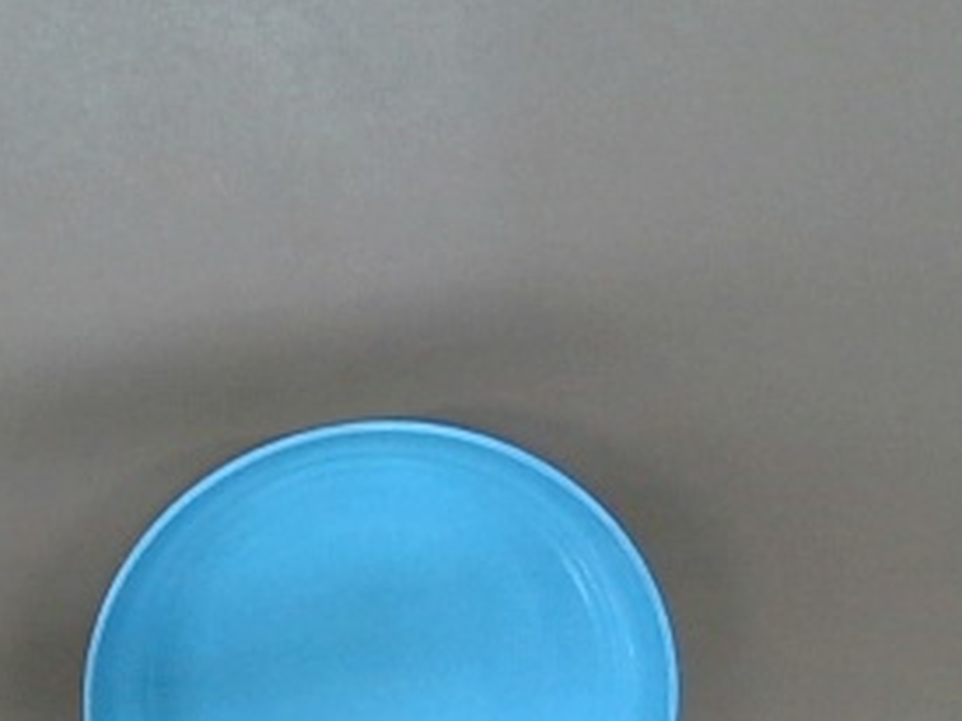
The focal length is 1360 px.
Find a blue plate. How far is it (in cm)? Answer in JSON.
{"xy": [386, 656], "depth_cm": 46.6}
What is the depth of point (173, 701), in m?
0.465
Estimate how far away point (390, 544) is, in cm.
45.7
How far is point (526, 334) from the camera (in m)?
0.445
